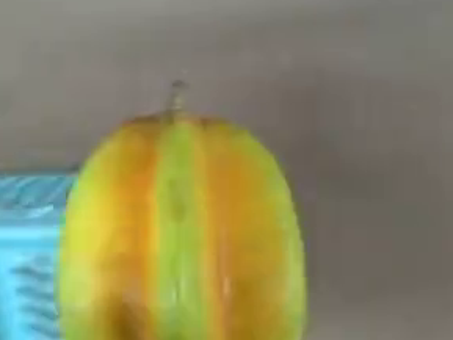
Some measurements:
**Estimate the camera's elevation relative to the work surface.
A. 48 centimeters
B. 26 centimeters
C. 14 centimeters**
A. 48 centimeters

